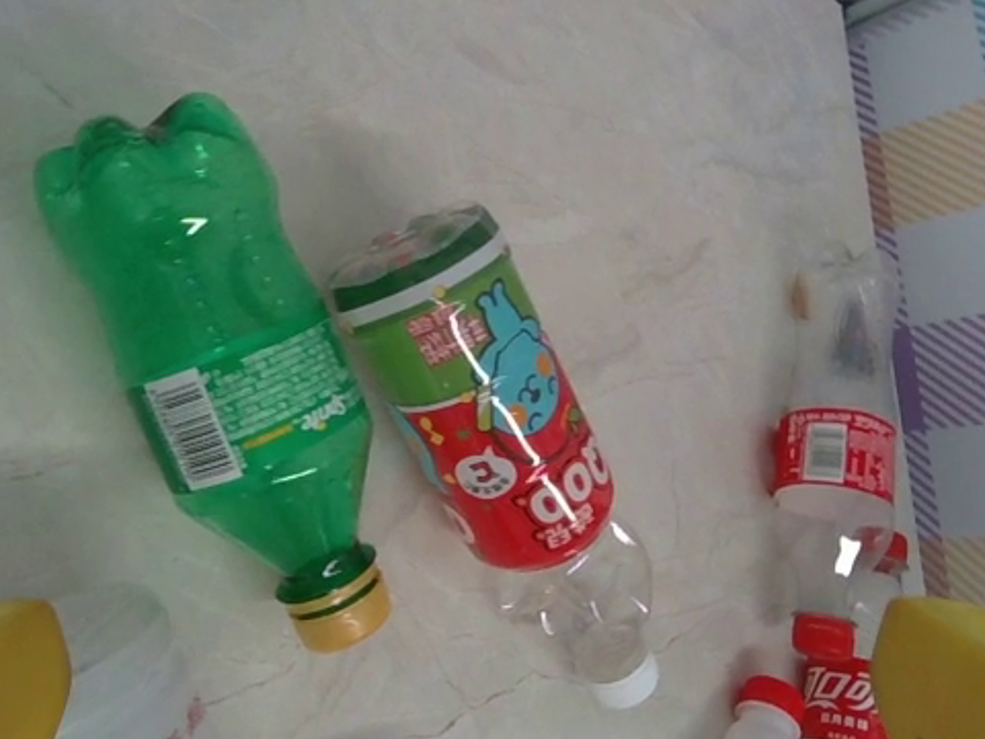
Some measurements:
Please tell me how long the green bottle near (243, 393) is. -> 6.2 in.
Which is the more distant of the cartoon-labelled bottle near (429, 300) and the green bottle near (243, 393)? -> The cartoon-labelled bottle.
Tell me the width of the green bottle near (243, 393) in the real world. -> 2.2 in.
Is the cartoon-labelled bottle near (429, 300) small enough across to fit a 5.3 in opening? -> Yes.
